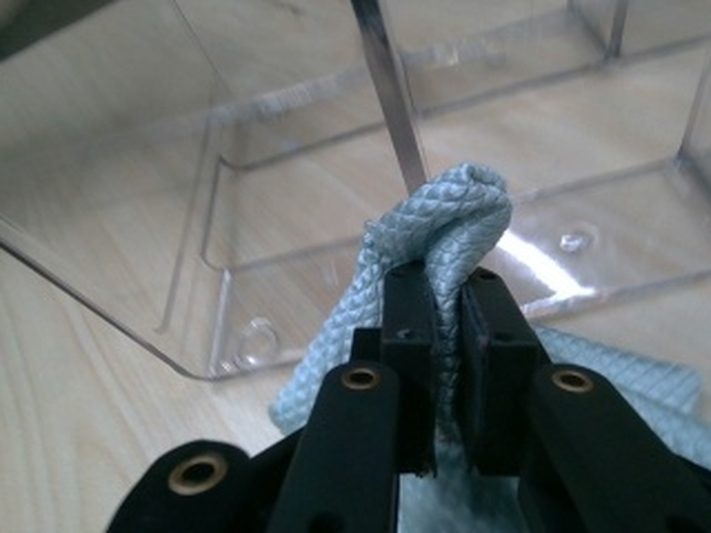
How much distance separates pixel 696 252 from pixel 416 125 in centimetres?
11.1

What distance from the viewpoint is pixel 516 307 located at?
0.083 m

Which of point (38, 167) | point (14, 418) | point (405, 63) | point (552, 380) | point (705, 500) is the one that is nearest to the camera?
point (705, 500)

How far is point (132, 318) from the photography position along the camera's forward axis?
0.577 ft

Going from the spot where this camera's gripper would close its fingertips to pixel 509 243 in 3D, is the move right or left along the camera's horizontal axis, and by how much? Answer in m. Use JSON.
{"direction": "right", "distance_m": 0.031}

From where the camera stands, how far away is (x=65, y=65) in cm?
34.6

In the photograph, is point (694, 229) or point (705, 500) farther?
point (694, 229)

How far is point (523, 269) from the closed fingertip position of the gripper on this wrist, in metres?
0.044

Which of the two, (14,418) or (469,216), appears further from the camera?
(14,418)

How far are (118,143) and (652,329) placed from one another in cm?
25.4

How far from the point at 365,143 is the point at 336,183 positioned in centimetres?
2.4

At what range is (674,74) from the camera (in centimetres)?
17.1

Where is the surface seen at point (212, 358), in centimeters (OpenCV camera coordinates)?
(-4.4, 2.9, 15.5)

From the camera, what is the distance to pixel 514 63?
203 mm

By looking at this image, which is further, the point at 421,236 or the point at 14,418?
the point at 14,418

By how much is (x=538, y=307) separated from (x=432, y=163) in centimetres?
7.3

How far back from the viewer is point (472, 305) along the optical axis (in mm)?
85

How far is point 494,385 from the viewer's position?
73mm

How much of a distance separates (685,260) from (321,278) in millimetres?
108

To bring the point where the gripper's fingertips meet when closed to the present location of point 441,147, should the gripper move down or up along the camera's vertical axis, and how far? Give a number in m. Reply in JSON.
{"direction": "up", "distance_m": 0.052}

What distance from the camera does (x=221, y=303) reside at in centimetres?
16.8

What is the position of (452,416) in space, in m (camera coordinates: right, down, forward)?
(0.018, 0.028, 0.089)

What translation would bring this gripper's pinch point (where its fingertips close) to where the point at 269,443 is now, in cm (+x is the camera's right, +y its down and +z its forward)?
(-3.7, 3.5, 0.2)

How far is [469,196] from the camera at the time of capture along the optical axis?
0.095 metres

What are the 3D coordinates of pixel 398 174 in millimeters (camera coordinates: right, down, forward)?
(17, -35, 182)

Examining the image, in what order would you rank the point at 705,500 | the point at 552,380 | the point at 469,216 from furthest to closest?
1. the point at 469,216
2. the point at 552,380
3. the point at 705,500
